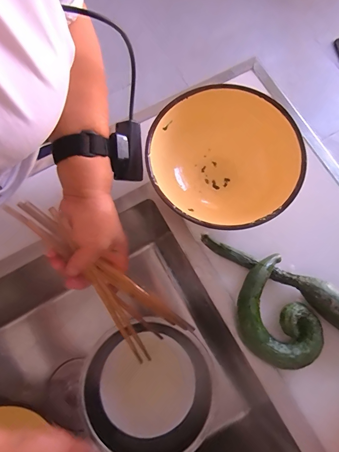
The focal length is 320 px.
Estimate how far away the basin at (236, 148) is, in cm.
40.0
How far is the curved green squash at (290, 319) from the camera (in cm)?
37.1
